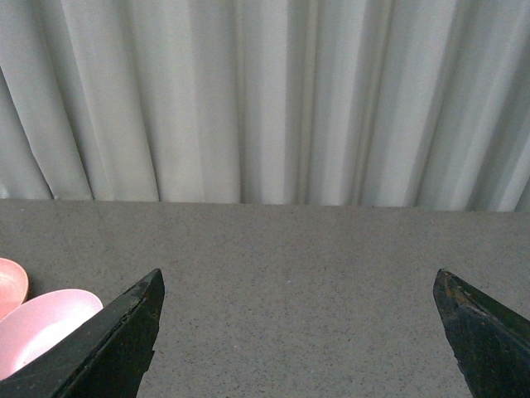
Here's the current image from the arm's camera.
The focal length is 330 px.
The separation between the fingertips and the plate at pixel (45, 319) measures 44.6 centimeters.
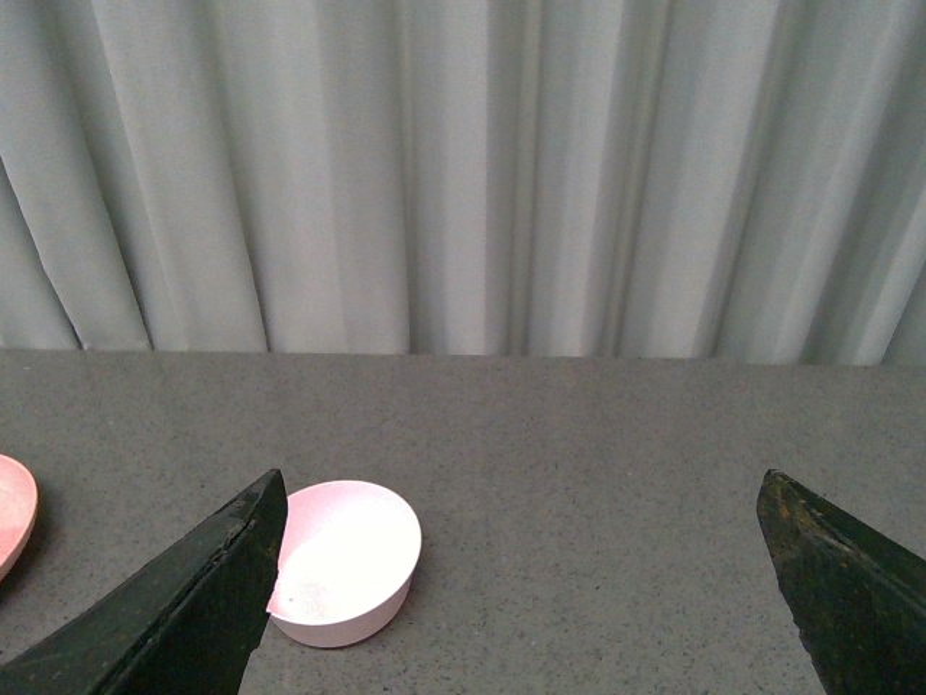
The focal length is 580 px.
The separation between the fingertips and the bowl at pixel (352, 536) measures 38.5 centimeters.
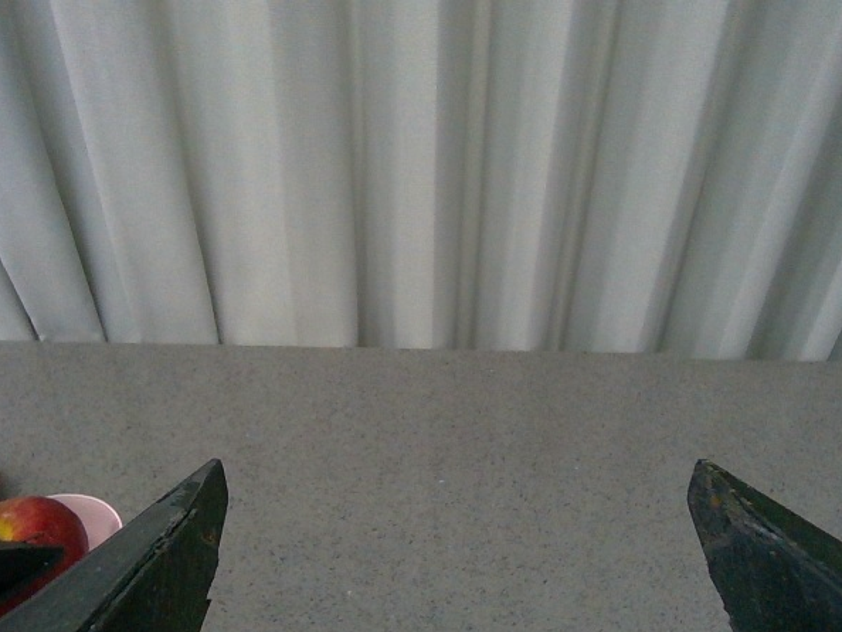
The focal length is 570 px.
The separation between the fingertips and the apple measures 33.8 centimeters.
